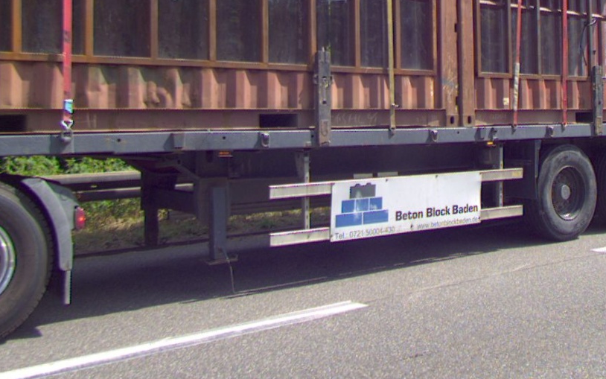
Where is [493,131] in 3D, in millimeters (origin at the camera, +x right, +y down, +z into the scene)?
(1929, -552, 7303)

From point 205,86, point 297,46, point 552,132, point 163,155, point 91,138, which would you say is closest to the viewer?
point 91,138

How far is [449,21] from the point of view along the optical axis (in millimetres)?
7001

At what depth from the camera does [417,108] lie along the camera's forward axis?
22.6ft

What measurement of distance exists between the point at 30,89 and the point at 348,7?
4.90 metres

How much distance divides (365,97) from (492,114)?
1.62m

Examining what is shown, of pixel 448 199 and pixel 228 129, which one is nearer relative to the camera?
pixel 228 129

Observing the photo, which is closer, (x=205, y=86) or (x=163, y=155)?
(x=205, y=86)

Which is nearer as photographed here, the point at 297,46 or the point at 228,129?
the point at 228,129

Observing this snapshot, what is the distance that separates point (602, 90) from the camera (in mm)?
8161

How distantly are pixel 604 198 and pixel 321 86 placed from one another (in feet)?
13.8

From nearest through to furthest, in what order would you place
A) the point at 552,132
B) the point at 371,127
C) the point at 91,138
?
the point at 91,138
the point at 371,127
the point at 552,132

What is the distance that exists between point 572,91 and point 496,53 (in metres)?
2.69

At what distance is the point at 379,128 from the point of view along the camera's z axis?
6.55 metres

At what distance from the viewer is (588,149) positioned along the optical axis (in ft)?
29.3

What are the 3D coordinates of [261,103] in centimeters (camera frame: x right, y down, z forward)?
(-33, -68, 610)

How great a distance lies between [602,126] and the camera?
8.16 metres

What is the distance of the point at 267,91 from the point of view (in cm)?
606

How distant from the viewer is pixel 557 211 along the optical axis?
7901 mm

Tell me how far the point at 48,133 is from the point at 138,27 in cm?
298

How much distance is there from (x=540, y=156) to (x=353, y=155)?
2.14m

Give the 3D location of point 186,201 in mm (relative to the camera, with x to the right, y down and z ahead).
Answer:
(-1034, 85, 7003)

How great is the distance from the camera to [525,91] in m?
7.54
